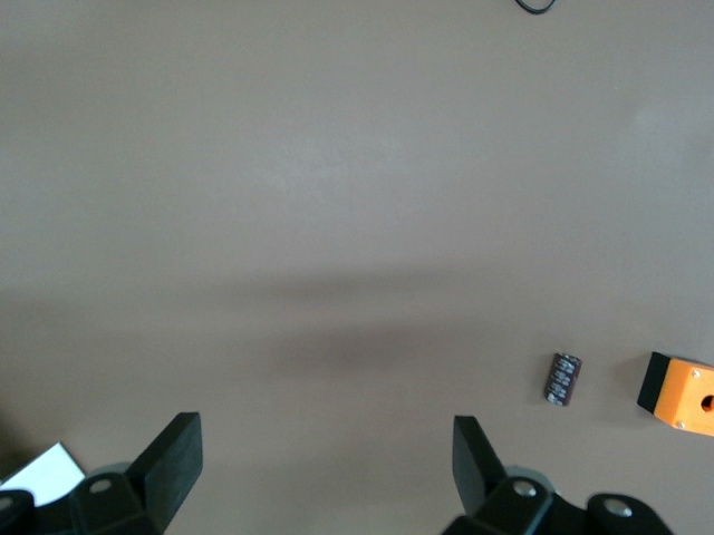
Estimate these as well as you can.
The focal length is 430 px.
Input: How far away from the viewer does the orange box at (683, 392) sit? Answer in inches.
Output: 20.1
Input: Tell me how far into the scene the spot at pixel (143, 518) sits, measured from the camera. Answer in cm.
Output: 9.5
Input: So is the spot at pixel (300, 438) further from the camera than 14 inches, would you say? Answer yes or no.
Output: Yes.
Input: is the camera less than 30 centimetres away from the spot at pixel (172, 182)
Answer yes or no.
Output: No.
